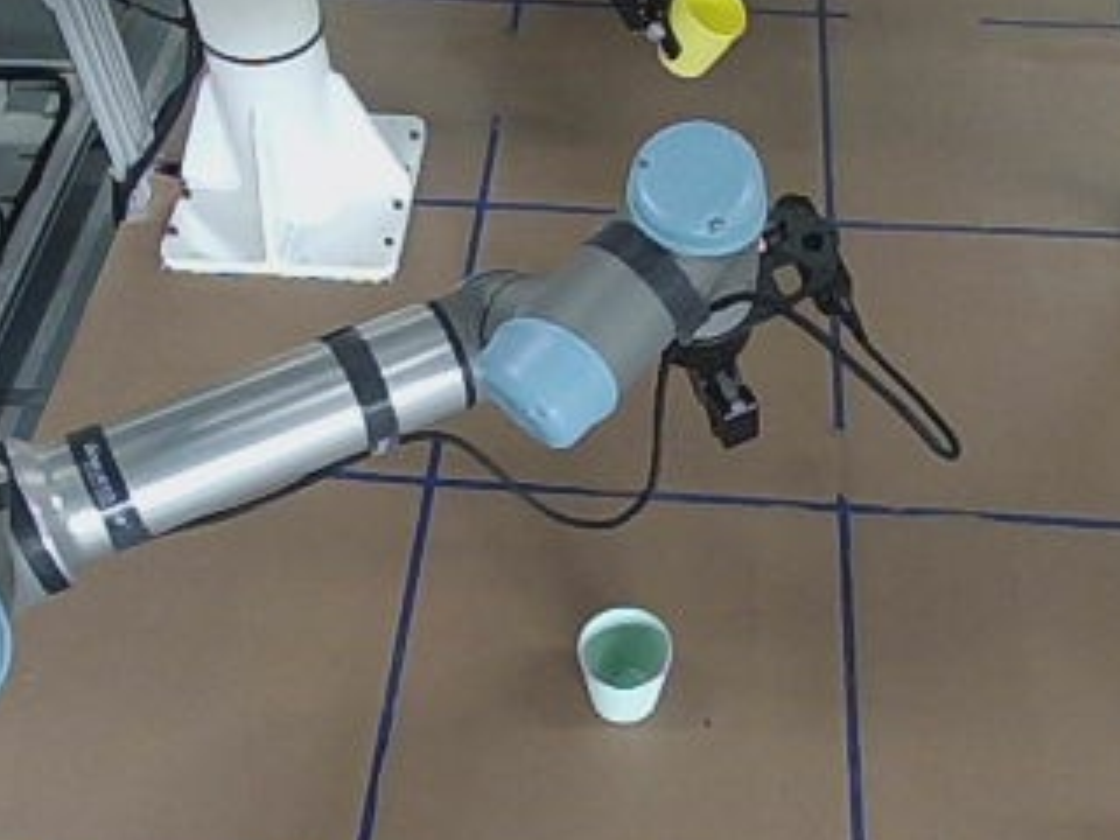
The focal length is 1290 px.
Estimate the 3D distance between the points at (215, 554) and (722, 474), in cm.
48.7
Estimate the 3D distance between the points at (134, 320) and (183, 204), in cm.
17.1
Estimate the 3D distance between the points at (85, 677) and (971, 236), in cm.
103.4
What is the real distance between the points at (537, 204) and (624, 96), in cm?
22.8
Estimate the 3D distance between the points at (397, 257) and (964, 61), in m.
0.77
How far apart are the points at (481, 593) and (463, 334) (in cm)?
41.2
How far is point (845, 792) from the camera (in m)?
1.07
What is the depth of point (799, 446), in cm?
127.9
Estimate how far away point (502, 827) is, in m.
1.05
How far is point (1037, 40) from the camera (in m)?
1.66
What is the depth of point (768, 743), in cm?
109.4
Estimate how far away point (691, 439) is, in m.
1.28
